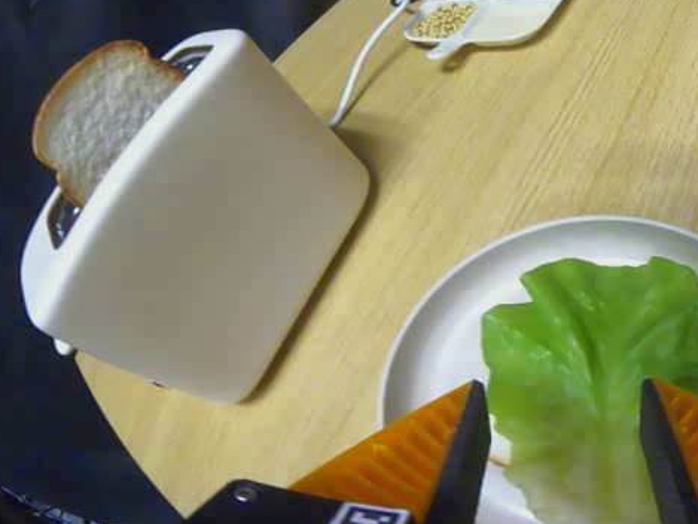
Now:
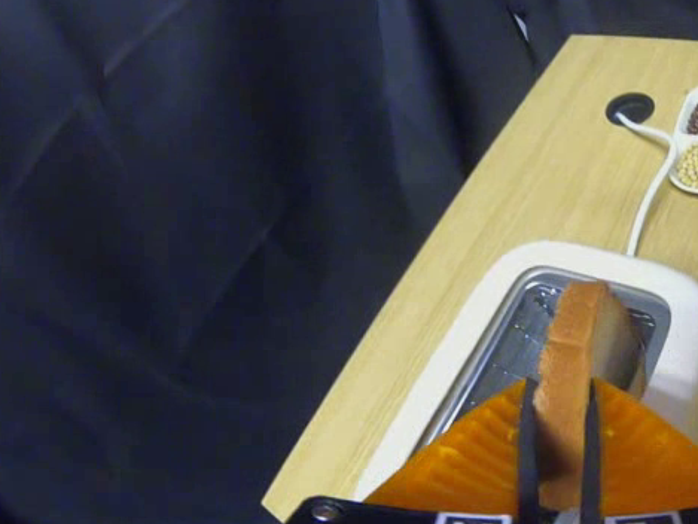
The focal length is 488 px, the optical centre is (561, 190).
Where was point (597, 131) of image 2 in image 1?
[378, 13]
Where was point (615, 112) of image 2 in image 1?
out of view
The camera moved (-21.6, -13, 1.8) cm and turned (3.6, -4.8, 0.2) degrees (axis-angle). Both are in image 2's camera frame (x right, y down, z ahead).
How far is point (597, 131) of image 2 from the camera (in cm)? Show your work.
Match in image 1: (378, 13)
Lens distortion: too large to triangulate
Depth ≈ 53.3 cm
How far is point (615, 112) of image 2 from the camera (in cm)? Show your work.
Match in image 1: out of view, so can't triangulate
Depth ≈ 54.3 cm
